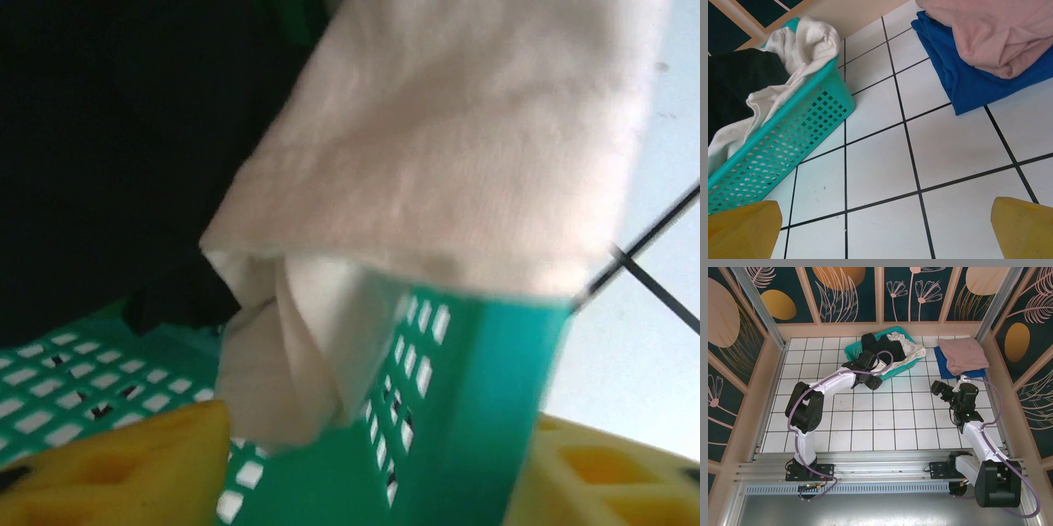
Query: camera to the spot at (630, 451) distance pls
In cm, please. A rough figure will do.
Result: 7 cm.
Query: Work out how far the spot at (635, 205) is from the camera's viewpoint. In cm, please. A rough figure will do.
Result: 16 cm.
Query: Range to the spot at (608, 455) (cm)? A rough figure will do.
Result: 7 cm.
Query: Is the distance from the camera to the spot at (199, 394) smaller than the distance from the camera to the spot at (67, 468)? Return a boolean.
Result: False
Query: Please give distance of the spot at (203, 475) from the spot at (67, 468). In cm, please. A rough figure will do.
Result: 2 cm.
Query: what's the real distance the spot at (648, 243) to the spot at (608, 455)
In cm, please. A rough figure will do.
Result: 12 cm.
